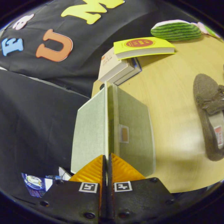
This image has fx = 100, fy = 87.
Operator: I'd like the distance from the camera to the wooden table located at (171, 93).
Robot: ~11.7 inches
Operator: What's the depth of the yellow book located at (143, 47) in this frame?
Robot: ~12.7 inches
Operator: Camera-wise, the grey-green fabric storage box located at (135, 131) or the spot at pixel (77, 51), which is closer?
Robot: The grey-green fabric storage box located at (135, 131)
Operator: Which one's further back, the spot at pixel (88, 180) or the spot at pixel (136, 44)?
Robot: The spot at pixel (136, 44)
Operator: Which is the more faraway one, the spot at pixel (70, 119) or the spot at pixel (80, 180)?
Robot: The spot at pixel (70, 119)
Operator: Could you work out the distance between the spot at pixel (70, 119) and the wooden table located at (171, 93)?
Robot: ~37.8 inches
Operator: How far is the spot at pixel (170, 59) from where the picture was taken?
Robot: ~13.2 inches
Operator: Measure how far the grey-green fabric storage box located at (135, 131) and the spot at pixel (170, 59) are from each other.
Robot: ~15.2 inches
